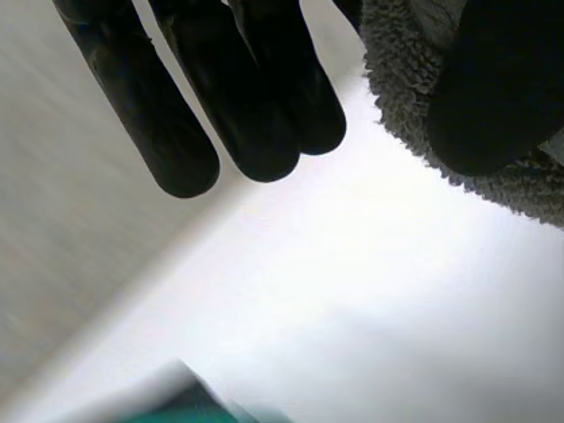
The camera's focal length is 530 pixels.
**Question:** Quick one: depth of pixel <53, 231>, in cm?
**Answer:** 58.6 cm, roughly.

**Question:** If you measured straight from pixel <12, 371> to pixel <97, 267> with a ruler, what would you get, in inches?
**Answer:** Around 5.3 in, point to point.

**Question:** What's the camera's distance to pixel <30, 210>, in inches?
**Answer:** 22.6 in from the camera.

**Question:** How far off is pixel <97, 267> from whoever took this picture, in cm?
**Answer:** Around 61.1 cm.

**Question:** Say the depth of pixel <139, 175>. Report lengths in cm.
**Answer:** The camera is 61.7 cm from pixel <139, 175>.

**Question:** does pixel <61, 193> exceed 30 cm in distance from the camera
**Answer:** yes

